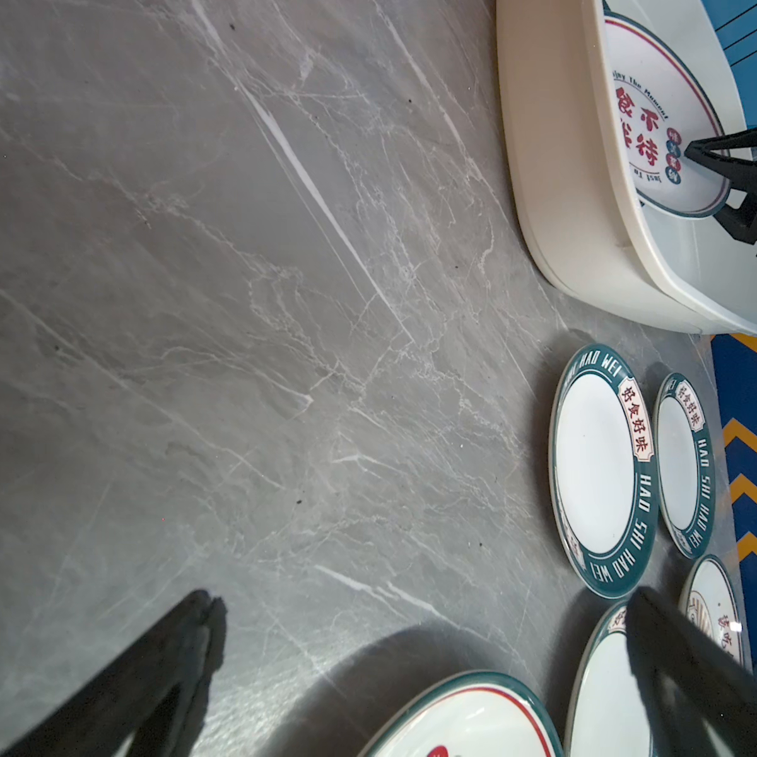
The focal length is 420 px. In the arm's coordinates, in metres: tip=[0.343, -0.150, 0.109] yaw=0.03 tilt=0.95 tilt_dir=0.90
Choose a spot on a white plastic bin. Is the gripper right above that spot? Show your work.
White plastic bin: pixel (655, 266)
Where the gripper would land: (251, 555)
Error right in the picture ≈ 0.193 m
Error up in the picture ≈ 0.138 m
Picture right, in the arm's axes = (cos(yaw), sin(yaw)) = (cos(0.03), sin(0.03)) = (1.000, 0.030)
Picture up, in the arm's axes = (-sin(yaw), cos(yaw)) = (-0.030, 1.000)
Move = error right × picture right + error up × picture up = 0.193 × (1.000, 0.030) + 0.138 × (-0.030, 1.000) = (0.189, 0.144) m
Goal = tip + move = (0.343, -0.150) + (0.189, 0.144) = (0.532, -0.006) m
Length of the move = √(0.189² + 0.144²) = 0.238 m
Lined up (within 0.02 m)? 0.238 ≥ 0.02, so no
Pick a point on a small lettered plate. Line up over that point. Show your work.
Small lettered plate: pixel (478, 716)
Where the gripper would land: (251, 555)
Error right in the picture ≈ 0.115 m
Error up in the picture ≈ -0.083 m
Picture right, in the arm's axes = (cos(yaw), sin(yaw)) = (cos(0.03), sin(0.03)) = (1.000, 0.030)
Picture up, in the arm's axes = (-sin(yaw), cos(yaw)) = (-0.030, 1.000)
Move = error right × picture right + error up × picture up = 0.115 × (1.000, 0.030) + (-0.083) × (-0.030, 1.000) = (0.117, -0.080) m
Goal = tip + move = (0.343, -0.150) + (0.117, -0.080) = (0.460, -0.230) m
Length of the move = √(0.117² + (-0.080)²) = 0.142 m
Lined up before moving (within 0.02 m)? 0.142 ≥ 0.02, so no
